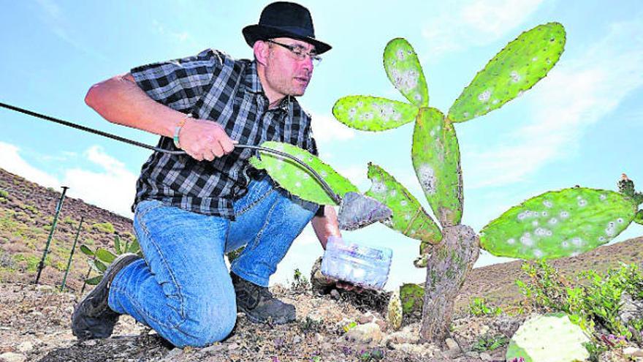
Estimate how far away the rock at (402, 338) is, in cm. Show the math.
Endpoints: (386, 338), (419, 338)
Physical size ~ 11.3 cm
Apparent size = 419 - 386 = 33 px
Focal length ~ 510 px
Depth = focal length * physical size / apparent size = 510 * 11.3 / 33 = 174.6 cm
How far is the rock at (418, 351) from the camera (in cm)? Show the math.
Endpoints: (393, 349), (440, 351)
Physical size ~ 14.6 cm
Apparent size = sqrt((440 - 393)**2 + (351 - 349)**2) = 47 px
Depth = focal length * physical size / apparent size = 510 * 14.6 / 47 = 158.4 cm
